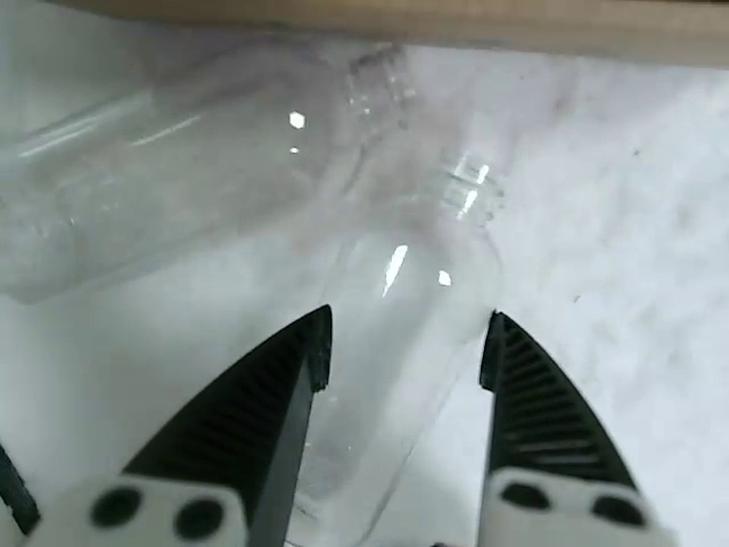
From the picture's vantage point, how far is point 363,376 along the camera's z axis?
17.0cm

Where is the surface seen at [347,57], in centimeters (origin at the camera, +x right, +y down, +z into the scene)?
(-0.7, -5.9, 14.0)

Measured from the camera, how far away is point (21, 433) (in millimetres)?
183

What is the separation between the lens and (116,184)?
15.5 cm

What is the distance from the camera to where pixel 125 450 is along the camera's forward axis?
0.184m

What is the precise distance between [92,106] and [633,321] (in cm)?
17.3

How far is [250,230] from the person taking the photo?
15.7 centimetres

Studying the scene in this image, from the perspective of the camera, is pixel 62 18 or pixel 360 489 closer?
pixel 62 18

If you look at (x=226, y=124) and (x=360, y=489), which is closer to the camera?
(x=226, y=124)

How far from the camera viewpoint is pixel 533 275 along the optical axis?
15.5 centimetres

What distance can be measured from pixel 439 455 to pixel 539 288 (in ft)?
0.222

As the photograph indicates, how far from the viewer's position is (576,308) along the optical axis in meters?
0.158

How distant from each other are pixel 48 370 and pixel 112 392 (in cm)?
2.2

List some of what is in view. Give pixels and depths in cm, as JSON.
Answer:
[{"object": "uncapped bottle", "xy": [423, 262], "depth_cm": 15.6}]

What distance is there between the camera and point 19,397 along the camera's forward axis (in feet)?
0.585

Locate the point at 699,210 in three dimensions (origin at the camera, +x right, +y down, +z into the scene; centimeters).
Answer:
(9.2, -1.8, 14.6)
